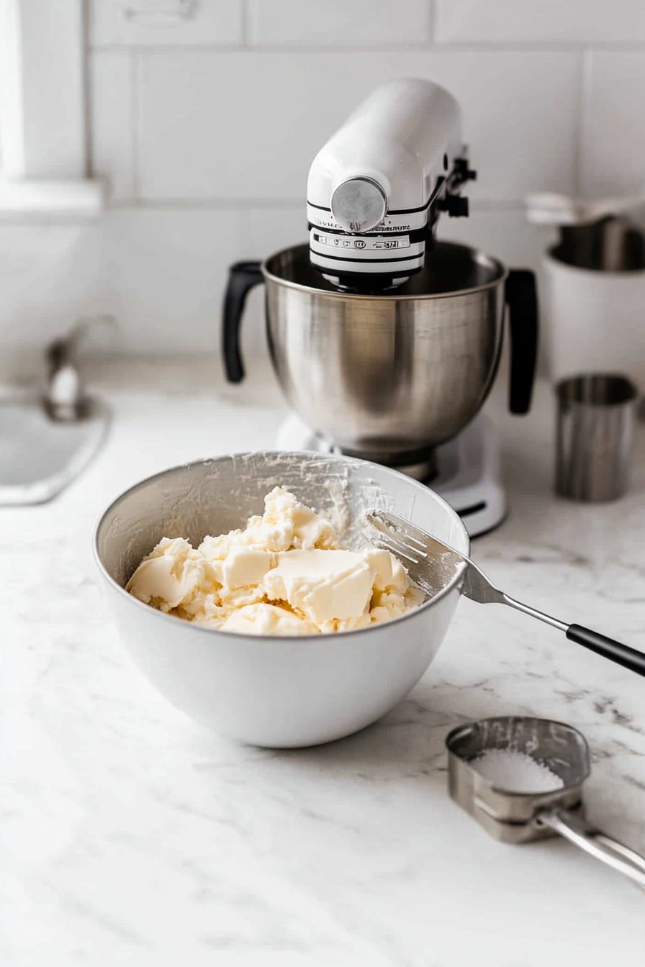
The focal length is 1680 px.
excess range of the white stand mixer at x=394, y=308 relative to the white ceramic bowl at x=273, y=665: 0.27 m.
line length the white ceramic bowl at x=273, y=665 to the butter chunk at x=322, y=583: 0.09 m.
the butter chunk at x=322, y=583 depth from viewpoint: 1.15 m.
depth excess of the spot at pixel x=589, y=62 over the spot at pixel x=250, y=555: 0.50 m.
